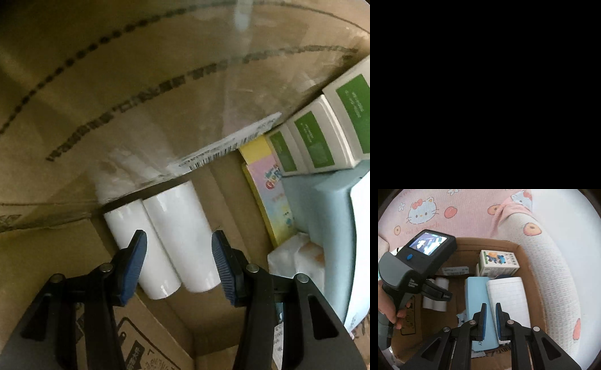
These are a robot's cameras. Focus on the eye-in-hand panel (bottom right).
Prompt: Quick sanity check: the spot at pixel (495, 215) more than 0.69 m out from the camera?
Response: Nope.

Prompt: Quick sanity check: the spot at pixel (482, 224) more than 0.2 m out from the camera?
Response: Yep.

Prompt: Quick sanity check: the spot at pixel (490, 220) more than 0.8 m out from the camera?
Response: Nope.

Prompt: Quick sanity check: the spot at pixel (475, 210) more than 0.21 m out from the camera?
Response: Yep.

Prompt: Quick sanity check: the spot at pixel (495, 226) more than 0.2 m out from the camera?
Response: Yep.

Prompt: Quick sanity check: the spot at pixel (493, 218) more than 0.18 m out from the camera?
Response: Yep.

